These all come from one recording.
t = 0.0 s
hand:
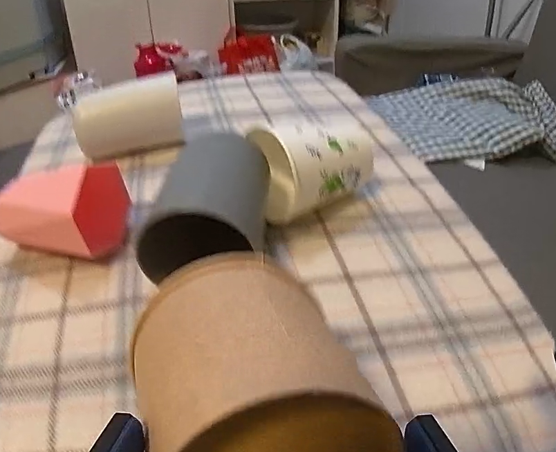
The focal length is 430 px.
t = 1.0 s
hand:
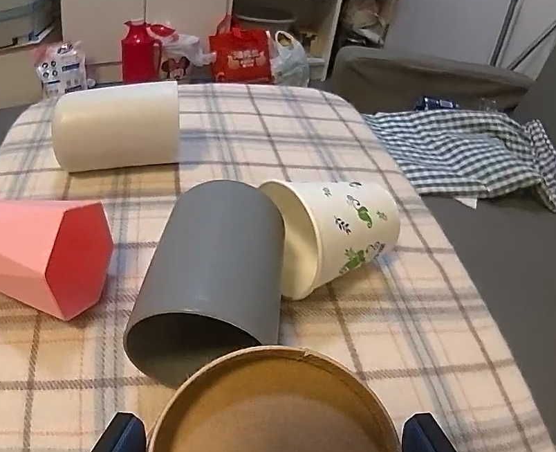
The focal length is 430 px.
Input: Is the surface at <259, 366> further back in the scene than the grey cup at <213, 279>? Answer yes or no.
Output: no
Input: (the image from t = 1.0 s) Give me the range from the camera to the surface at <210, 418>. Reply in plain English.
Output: Roughly 4.2 inches.
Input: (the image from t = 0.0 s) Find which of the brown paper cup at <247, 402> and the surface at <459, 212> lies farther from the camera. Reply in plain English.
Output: It would be the surface at <459, 212>.
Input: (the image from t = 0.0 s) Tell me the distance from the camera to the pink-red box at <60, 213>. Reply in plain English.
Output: Roughly 9.7 inches from the viewpoint.
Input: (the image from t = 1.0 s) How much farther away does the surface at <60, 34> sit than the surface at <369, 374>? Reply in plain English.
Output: 52.1 inches farther.
